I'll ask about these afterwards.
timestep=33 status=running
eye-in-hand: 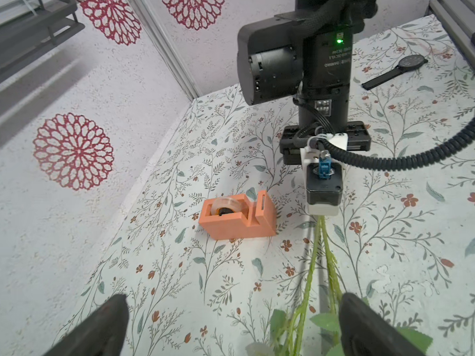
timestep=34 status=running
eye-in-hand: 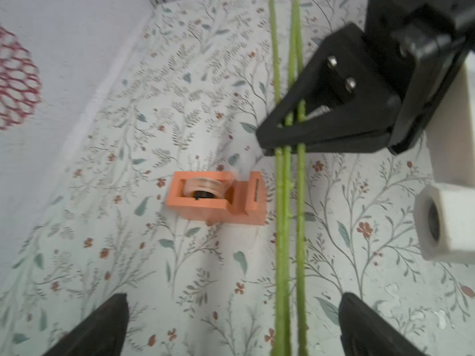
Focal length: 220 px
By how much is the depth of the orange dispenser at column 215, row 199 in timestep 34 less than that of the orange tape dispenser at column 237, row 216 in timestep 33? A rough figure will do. 8 centimeters
